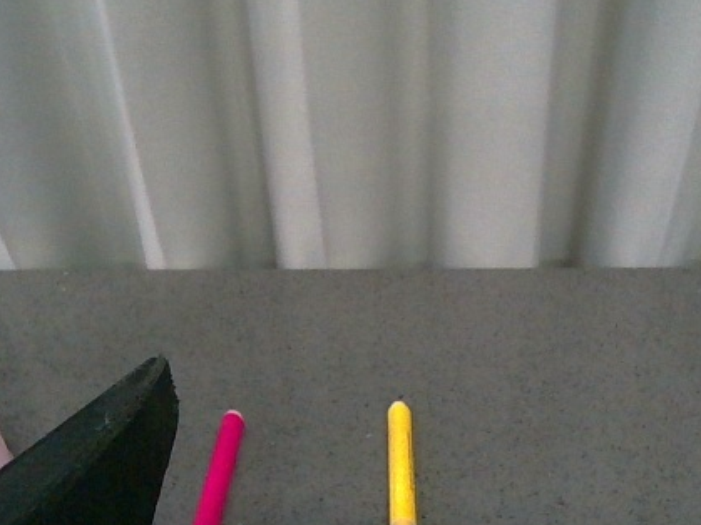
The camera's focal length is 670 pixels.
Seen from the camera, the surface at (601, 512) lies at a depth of forty centimetres.
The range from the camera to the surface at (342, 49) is fifty-four centimetres.
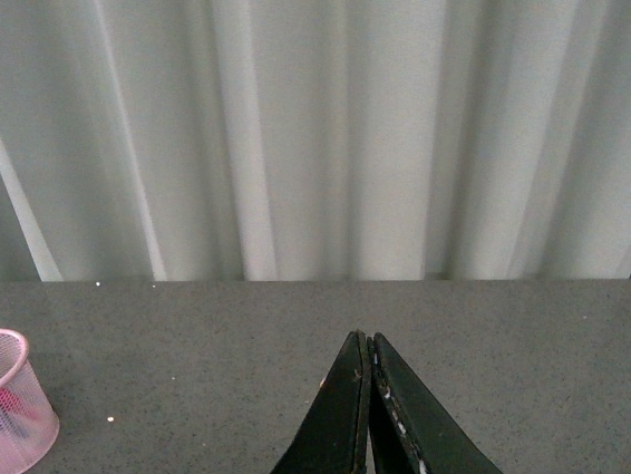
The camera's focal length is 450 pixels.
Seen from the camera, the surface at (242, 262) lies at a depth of sixty-four centimetres.
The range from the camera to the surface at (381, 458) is eight centimetres.
